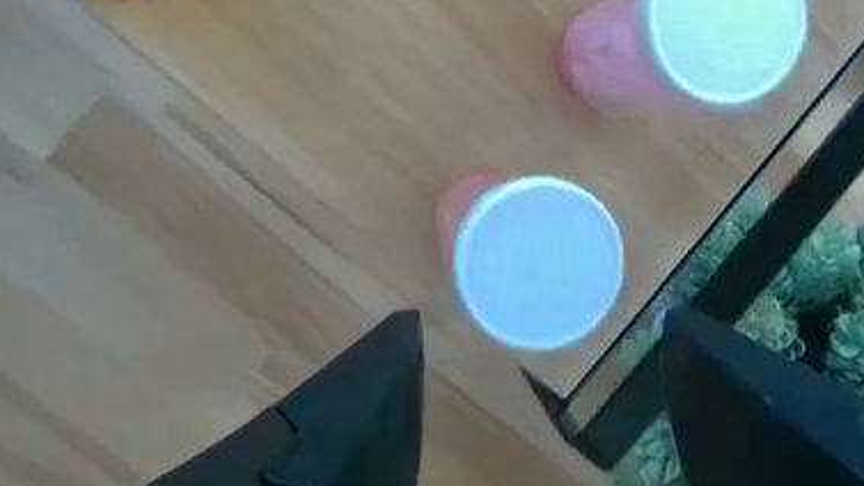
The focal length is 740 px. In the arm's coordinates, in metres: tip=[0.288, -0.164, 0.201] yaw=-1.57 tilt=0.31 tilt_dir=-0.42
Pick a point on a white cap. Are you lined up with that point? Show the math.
White cap: pixel (539, 244)
Spot straight below the gripper: (550, 329)
Gap right in the picture ~ -0.002 m
Gap up in the picture ~ 0.013 m
Picture right, in the arm's axes = (cos(yaw), sin(yaw)) = (cos(-1.57), sin(-1.57)) = (0.001, -1.000)
Picture up, in the arm's axes = (-sin(yaw), cos(yaw)) = (1.000, 0.001)
Move = gap right * picture right + gap up * picture up = -0.002 * (0.001, -1.000) + 0.013 * (1.000, 0.001) = (0.013, 0.002) m
Target = tip + move = (0.288, -0.164) + (0.013, 0.002) = (0.301, -0.162) m
Length of the move = sqrt(0.013**2 + 0.002**2) = 0.013 m
Lined up (within 0.02 m)? 0.013 < 0.02, so yes
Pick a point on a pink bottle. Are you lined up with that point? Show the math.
Pink bottle: pixel (690, 40)
Spot straight below the gripper: (550, 329)
Gap right in the picture ~ 0.022 m
Gap up in the picture ~ 0.044 m
Picture right, in the arm's axes = (cos(yaw), sin(yaw)) = (cos(-1.57), sin(-1.57)) = (0.001, -1.000)
Picture up, in the arm's axes = (-sin(yaw), cos(yaw)) = (1.000, 0.001)
Move = gap right * picture right + gap up * picture up = 0.022 * (0.001, -1.000) + 0.044 * (1.000, 0.001) = (0.044, -0.022) m
Target = tip + move = (0.288, -0.164) + (0.044, -0.022) = (0.332, -0.186) m
Length of the move = sqrt(0.044**2 + (-0.022)**2) = 0.049 m
Lined up (within 0.02 m)? 0.049 >= 0.02, so no
